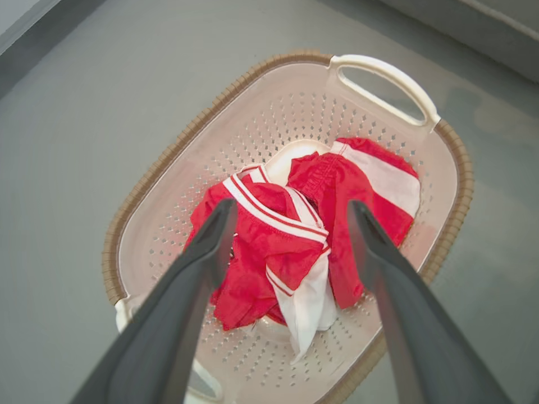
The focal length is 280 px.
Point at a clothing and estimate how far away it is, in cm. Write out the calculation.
Pixel: (275, 284)
Edge pixels: (234, 175), (301, 356)
Size in the image = √((301 − 234)² + (356 − 175)²) = 193 px
Actual size ≈ 20.0 cm
Depth = focal length × actual size ÷ size in the image = 280 × 20.0 ÷ 193 = 29.0 cm
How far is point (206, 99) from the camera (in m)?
0.44
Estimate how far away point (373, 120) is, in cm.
29.2
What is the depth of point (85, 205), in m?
0.41
